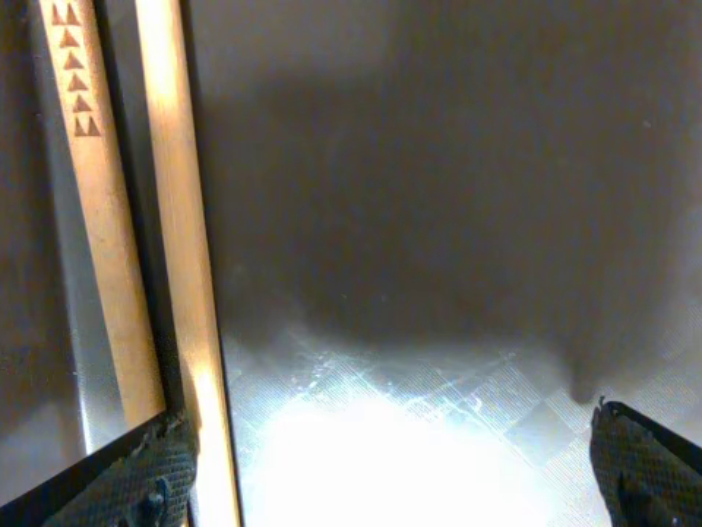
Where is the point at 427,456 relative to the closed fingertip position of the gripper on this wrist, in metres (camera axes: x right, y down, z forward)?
(0.011, 0.009, 0.010)

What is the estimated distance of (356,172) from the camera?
92 mm

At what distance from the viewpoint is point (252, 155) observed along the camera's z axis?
92mm

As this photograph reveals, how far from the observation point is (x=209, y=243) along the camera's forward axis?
0.313 ft

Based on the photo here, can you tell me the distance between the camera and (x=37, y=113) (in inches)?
3.49

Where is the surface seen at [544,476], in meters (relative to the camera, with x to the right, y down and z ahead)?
(0.044, 0.049, 0.105)

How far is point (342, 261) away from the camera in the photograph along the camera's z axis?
9.6 cm

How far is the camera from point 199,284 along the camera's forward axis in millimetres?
95

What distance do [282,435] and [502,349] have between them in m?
0.05

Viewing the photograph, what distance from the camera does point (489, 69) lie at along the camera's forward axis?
8.6 centimetres

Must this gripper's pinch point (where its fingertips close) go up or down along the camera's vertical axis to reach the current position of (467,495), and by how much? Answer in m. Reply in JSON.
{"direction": "down", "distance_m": 0.019}

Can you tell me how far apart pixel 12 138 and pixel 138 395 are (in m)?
0.05

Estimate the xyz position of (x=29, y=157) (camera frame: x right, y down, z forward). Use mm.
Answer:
(-58, -19, 90)

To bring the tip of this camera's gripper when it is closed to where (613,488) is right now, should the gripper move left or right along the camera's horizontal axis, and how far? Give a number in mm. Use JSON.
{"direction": "right", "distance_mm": 36}

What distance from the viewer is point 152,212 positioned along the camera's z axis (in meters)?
0.10

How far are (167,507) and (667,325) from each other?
10.5cm

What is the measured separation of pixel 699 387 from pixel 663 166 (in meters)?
0.05

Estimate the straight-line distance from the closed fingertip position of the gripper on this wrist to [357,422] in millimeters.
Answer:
10

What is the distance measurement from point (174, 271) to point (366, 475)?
0.06m

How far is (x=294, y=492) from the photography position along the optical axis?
0.11 meters

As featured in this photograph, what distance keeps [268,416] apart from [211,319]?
0.03 metres

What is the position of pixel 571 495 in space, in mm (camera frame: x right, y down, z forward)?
(51, 54, 106)
